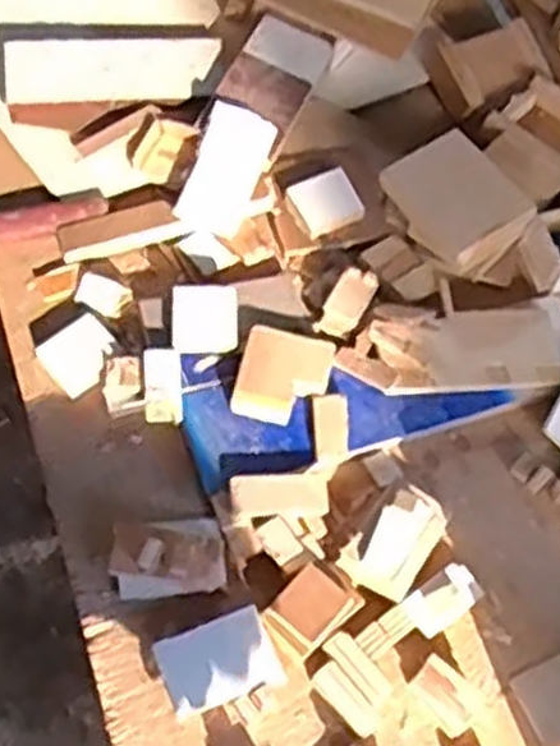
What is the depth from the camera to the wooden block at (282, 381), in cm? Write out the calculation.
Opposite edges: (294, 333), (271, 423)
Actual size across the view ≈ 6.8 cm
Apparent size = √((294 - 271)² + (423 - 333)²) = 93 px
Focal length ≈ 980 px
Depth = focal length × actual size / apparent size = 980 × 6.8 / 93 = 71.7 cm
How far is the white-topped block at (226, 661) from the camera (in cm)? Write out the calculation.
Opposite edges: (164, 684), (271, 641)
Actual size across the view ≈ 7.4 cm
Apparent size = √((271 - 164)² + (684 - 641)²) = 115 px
Depth = focal length × actual size / apparent size = 980 × 7.4 / 115 = 63.1 cm
